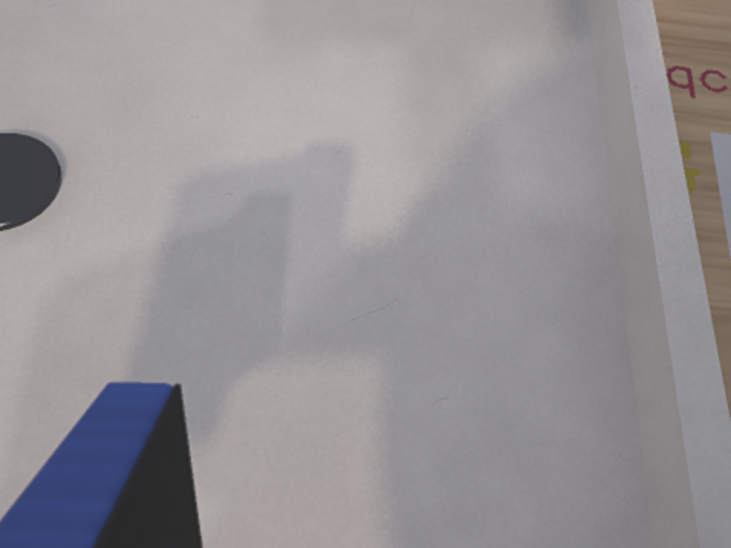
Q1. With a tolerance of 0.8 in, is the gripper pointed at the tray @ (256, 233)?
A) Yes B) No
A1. B)

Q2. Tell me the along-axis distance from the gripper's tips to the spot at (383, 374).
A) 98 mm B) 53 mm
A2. B)

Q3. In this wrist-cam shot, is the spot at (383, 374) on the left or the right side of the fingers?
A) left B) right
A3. A)

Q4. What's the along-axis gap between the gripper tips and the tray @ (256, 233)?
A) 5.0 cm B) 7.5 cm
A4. B)

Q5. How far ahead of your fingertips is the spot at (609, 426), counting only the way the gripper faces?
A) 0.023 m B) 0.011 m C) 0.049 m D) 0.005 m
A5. C)

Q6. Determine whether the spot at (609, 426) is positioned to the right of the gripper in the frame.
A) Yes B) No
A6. A)

